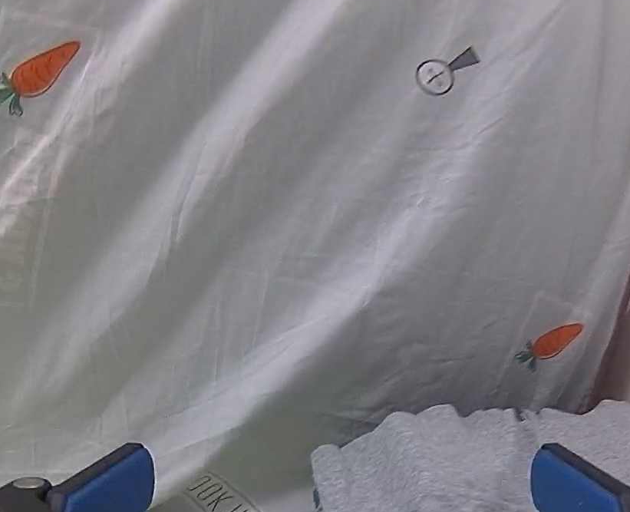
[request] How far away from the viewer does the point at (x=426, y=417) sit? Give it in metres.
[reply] approx. 0.39 m
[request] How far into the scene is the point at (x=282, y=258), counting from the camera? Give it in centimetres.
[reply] approx. 43 cm
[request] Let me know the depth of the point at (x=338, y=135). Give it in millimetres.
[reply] approx. 413 mm
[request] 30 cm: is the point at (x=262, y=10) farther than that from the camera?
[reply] yes
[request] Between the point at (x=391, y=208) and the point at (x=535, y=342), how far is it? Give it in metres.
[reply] approx. 0.19 m
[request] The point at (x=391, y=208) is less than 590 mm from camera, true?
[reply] yes
